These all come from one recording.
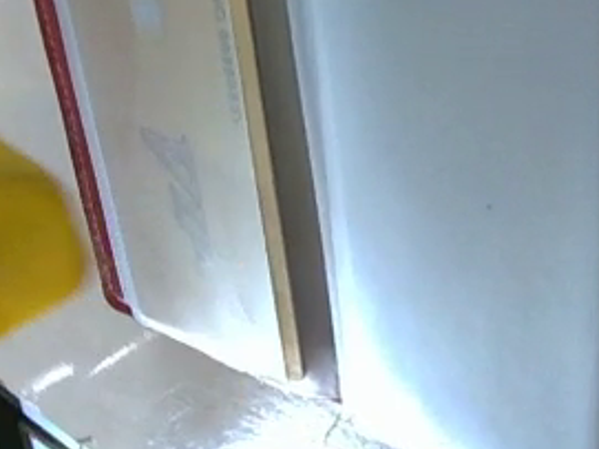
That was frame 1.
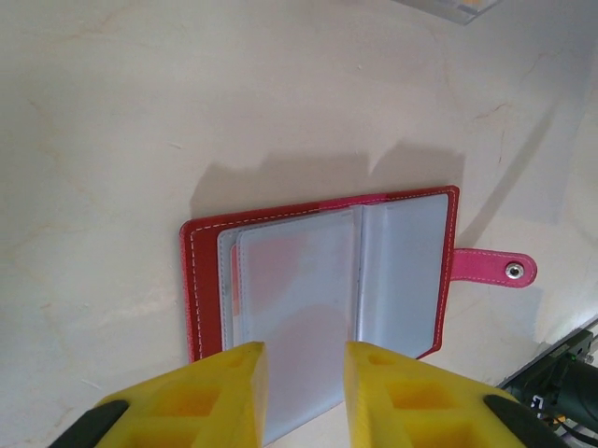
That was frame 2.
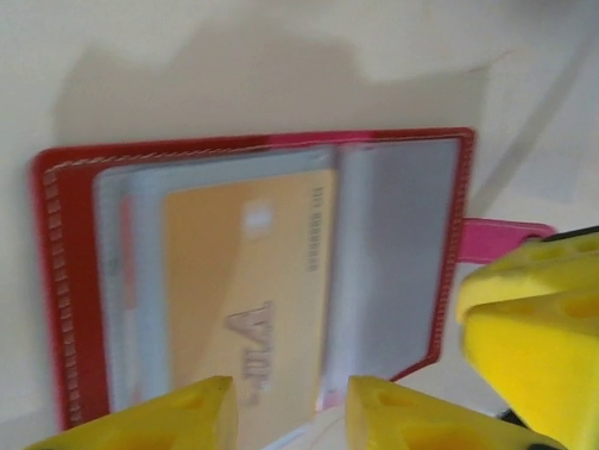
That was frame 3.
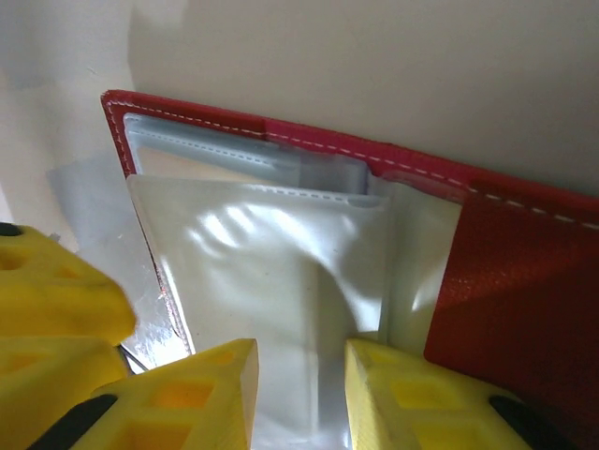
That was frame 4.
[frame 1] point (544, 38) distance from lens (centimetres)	11.2
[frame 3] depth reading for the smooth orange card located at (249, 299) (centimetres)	12.3
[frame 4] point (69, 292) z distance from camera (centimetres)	8.7
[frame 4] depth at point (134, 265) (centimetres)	17.2
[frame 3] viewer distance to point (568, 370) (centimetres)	10.3
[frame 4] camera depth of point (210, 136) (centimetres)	8.4
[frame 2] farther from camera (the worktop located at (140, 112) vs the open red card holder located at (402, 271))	open red card holder
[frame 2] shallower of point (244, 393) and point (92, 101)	point (244, 393)
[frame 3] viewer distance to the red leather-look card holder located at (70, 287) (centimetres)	9.6
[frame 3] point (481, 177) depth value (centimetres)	21.6
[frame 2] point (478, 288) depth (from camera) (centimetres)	26.0
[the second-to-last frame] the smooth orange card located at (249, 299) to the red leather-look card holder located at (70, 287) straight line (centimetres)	4.4
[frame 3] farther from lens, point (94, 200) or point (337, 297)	point (337, 297)
